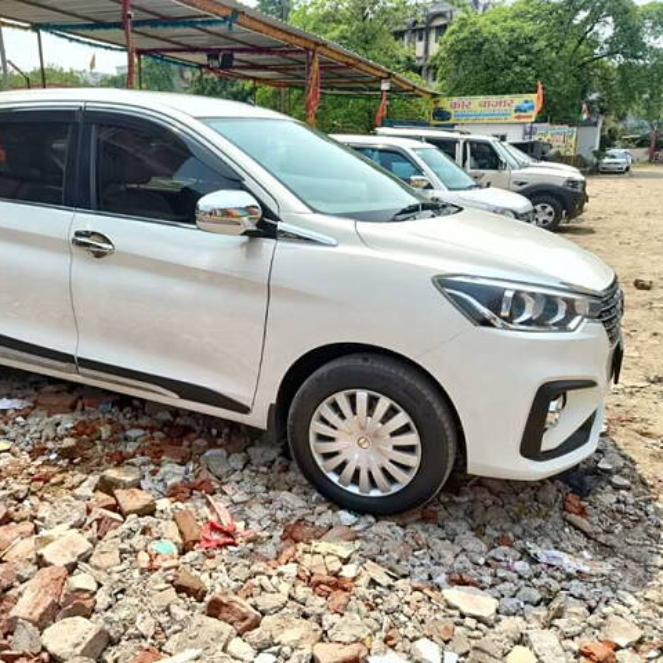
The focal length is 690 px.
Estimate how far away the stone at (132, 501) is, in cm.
314.5
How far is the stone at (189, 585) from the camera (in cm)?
260.7
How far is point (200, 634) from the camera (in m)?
2.375
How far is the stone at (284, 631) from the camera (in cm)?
241.2
